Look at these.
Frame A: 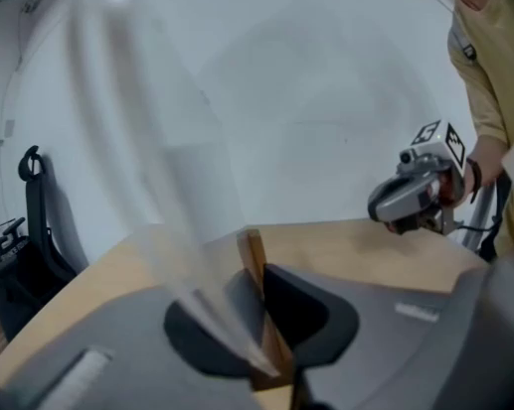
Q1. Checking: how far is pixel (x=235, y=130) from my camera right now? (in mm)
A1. Roughly 354 millimeters

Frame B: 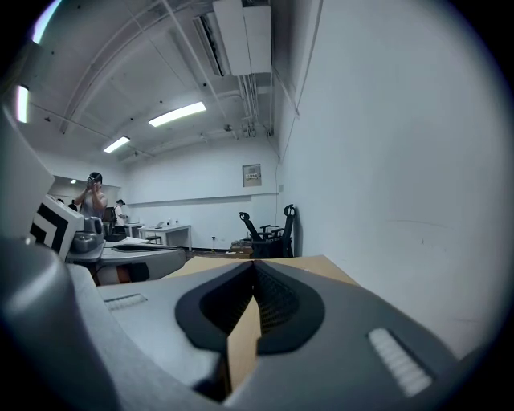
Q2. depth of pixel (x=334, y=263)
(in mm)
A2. Roughly 591 millimeters

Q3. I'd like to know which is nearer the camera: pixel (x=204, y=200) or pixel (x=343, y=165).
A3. Pixel (x=343, y=165)

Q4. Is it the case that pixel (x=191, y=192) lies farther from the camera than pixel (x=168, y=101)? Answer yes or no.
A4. Yes

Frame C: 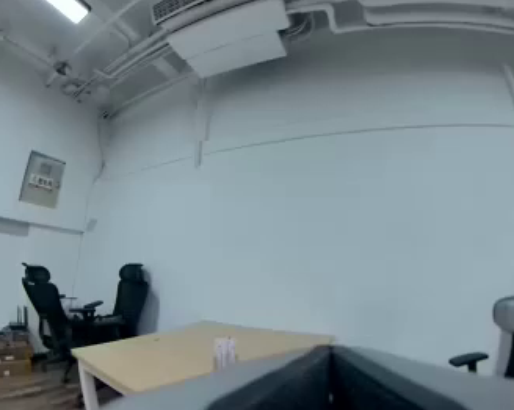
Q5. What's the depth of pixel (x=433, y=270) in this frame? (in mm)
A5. Roughly 1046 millimeters

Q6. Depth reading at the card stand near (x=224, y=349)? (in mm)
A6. Roughly 864 millimeters

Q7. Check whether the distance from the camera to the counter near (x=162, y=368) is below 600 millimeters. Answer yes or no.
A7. No

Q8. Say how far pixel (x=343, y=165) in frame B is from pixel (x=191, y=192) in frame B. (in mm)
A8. Roughly 3137 millimeters

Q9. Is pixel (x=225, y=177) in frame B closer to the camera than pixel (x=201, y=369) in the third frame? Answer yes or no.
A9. No

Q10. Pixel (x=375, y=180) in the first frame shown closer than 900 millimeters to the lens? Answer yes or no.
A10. Yes

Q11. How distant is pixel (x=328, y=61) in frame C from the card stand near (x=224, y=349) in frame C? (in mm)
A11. Roughly 2098 millimeters

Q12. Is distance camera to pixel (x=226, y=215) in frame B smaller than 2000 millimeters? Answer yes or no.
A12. No

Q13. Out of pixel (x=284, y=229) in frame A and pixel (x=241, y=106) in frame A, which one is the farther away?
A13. Pixel (x=284, y=229) in frame A

